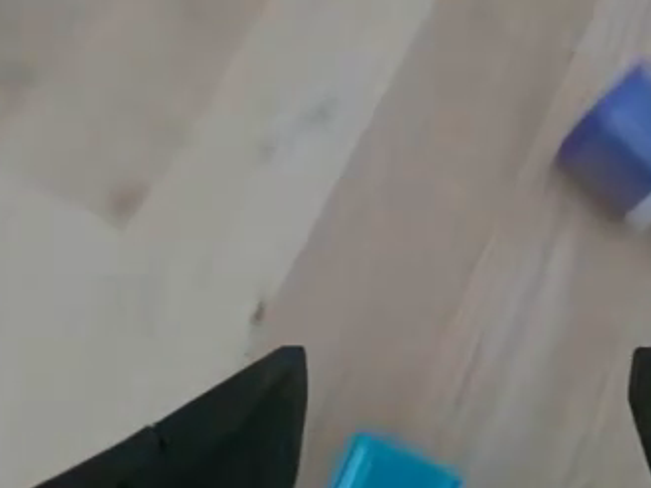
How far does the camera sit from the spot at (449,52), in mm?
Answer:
About 200 mm
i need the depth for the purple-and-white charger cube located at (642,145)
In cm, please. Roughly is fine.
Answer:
About 16 cm
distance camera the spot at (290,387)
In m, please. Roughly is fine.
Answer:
About 0.10 m
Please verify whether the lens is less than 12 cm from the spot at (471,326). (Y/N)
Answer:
N
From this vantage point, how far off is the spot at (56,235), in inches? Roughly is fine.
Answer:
About 7 in
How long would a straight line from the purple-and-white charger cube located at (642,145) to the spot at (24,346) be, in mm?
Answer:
About 171 mm
